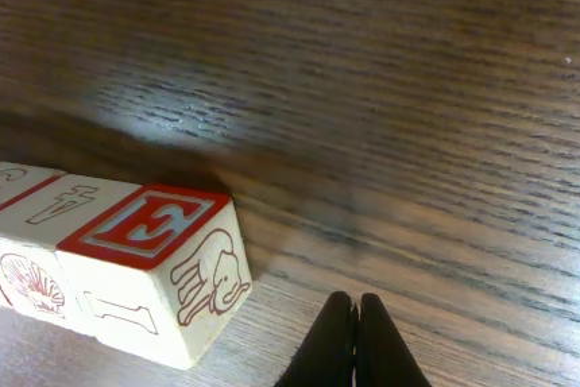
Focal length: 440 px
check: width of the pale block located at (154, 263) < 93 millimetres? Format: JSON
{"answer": true}
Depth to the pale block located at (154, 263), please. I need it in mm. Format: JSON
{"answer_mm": 92}
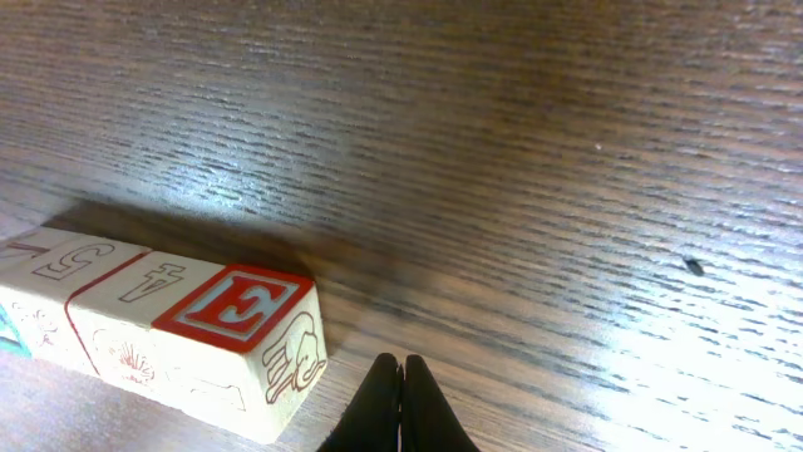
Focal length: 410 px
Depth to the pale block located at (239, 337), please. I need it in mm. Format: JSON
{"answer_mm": 93}
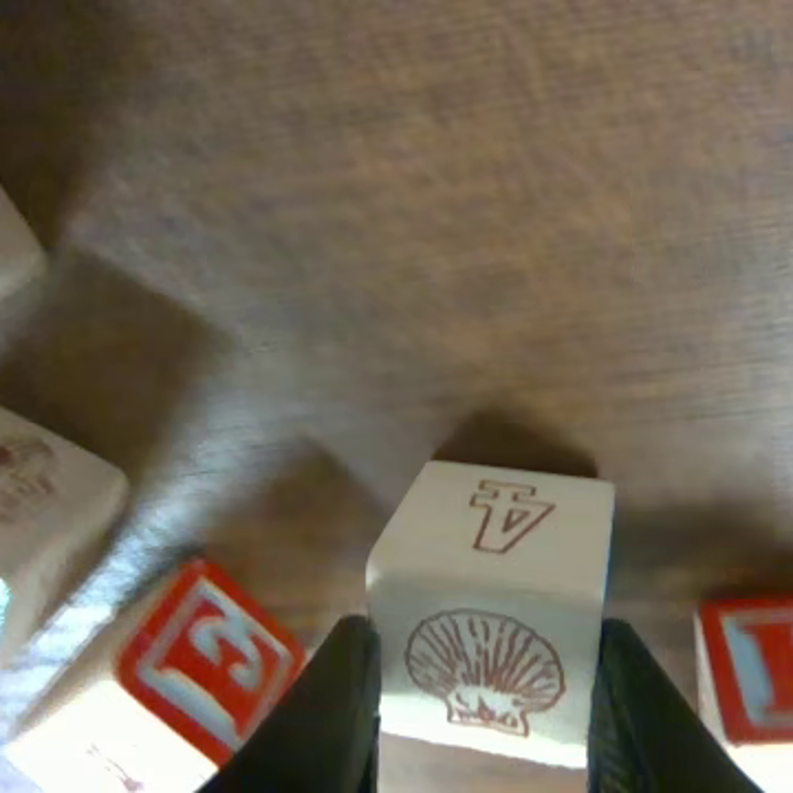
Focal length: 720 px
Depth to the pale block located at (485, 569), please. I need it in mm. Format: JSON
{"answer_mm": 90}
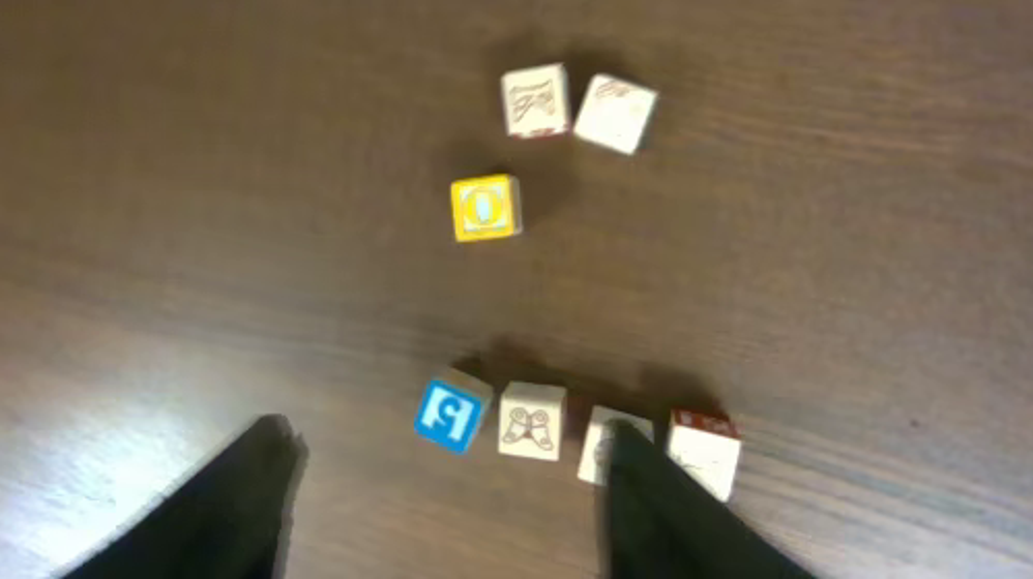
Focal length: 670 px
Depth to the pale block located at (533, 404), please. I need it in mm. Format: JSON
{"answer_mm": 331}
